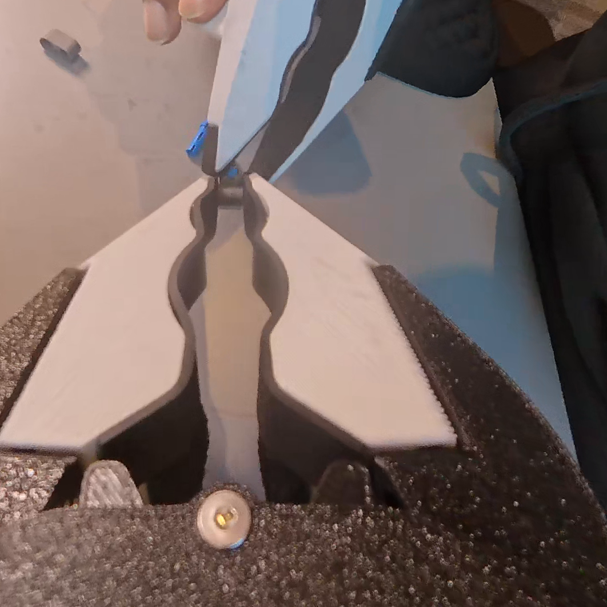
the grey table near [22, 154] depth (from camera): 0.160 m
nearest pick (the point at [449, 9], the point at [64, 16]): The point at [64, 16]
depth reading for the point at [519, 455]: 0.072 m
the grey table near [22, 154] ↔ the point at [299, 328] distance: 0.147 m
